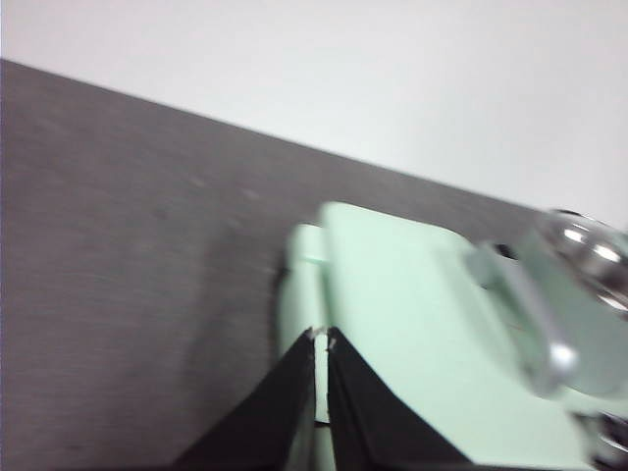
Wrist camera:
Query: The dark table seen at (128, 293) and the shiny steel handle seen at (526, 314): distance in cm? Tell me briefly.
Result: Somewhere around 30.9 cm.
Query: In terms of distance to the camera, which is greater: the surface at (611, 375) or the flat green griddle cover seen at (412, 324)? Answer in a sentence.
Result: My answer is the surface at (611, 375).
Query: Quick one: depth of the dark table seen at (128, 293) in cm? Tell me briefly.
Result: Somewhere near 36.2 cm.
Query: Of the surface at (273, 130) and the surface at (26, 246), which sits deeper in the scene? Answer in a sentence.
Result: The surface at (273, 130) is deeper.
Query: I'd like the distance from the camera to the shiny steel handle seen at (526, 314). I need it in cm. Answer in a sentence.
Result: I'd estimate 32.8 cm.
Query: Determine whether the surface at (244, 188) is positioned farther from the camera than the surface at (575, 142). True or false?
Result: False.
Query: Estimate the true distance between the flat green griddle cover seen at (412, 324) and the surface at (26, 246). I need it in cm. Tell me briefly.
Result: Looks like 31.1 cm.
